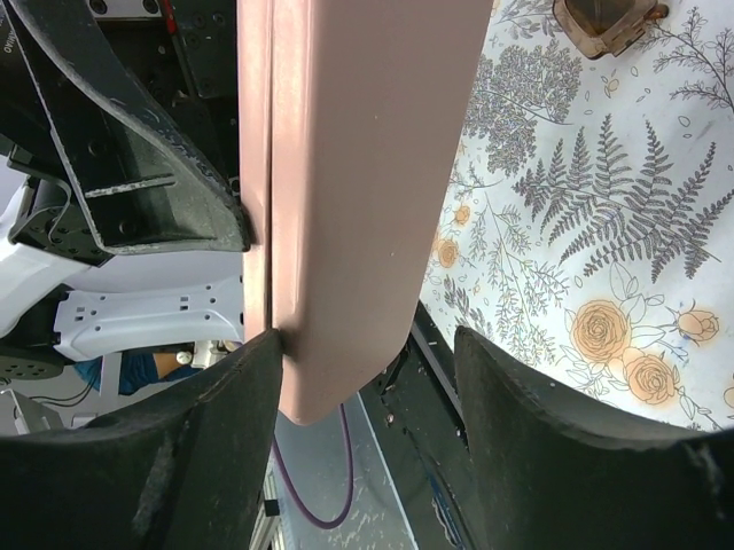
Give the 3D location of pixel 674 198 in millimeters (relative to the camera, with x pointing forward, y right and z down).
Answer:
(248, 169, -45)

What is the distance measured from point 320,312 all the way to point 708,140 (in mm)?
232

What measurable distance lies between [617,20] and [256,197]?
265mm

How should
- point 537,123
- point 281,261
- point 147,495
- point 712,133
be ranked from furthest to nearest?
1. point 537,123
2. point 712,133
3. point 281,261
4. point 147,495

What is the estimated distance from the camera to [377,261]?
149mm

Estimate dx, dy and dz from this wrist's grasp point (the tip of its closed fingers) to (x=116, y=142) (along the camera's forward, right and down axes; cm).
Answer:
(1.8, -9.4, -7.1)

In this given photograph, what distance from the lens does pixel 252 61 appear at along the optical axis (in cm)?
10.6

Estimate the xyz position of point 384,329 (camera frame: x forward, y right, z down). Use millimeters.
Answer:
(179, 5, 20)

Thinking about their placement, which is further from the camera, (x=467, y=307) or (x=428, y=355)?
(x=428, y=355)

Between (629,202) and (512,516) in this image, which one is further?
(629,202)

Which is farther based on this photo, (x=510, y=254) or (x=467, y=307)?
(x=467, y=307)

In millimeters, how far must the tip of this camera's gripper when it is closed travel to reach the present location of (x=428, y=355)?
305

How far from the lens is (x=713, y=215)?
229 mm

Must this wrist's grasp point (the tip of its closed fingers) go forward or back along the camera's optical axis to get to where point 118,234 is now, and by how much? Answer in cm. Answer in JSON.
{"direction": "forward", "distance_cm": 2.3}

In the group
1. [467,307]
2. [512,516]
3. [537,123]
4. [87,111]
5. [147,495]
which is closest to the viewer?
[147,495]

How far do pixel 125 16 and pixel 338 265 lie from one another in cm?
14.0

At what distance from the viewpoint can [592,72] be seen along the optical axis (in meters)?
0.304

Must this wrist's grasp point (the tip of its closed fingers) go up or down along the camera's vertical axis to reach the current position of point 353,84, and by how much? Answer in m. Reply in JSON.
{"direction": "up", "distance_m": 0.066}

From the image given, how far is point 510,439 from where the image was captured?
8.9cm

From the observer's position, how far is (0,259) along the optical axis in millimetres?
312

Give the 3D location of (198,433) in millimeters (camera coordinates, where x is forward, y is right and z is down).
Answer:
(77, -30, 27)

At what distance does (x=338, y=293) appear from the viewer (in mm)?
142

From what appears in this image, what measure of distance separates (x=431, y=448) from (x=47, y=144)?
374 mm

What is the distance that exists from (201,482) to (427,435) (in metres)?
0.376

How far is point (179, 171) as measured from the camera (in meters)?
0.139

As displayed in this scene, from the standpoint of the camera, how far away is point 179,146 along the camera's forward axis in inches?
5.39

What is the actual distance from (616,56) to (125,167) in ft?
0.929
